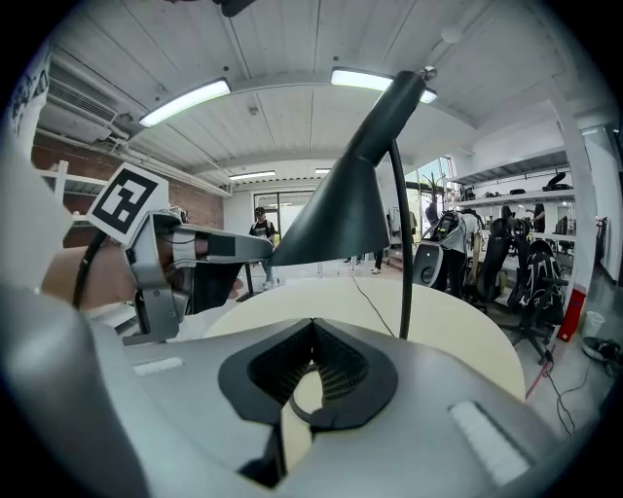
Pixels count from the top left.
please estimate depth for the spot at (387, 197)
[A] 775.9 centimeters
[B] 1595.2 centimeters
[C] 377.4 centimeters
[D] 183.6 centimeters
C
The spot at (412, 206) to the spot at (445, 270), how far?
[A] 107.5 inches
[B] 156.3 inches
B
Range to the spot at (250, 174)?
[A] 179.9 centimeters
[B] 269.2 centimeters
B
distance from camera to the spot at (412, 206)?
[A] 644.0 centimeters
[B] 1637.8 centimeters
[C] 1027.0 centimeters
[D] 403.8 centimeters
D
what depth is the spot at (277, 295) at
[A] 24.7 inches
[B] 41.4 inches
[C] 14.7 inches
A
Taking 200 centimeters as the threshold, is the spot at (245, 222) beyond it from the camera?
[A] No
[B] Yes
B
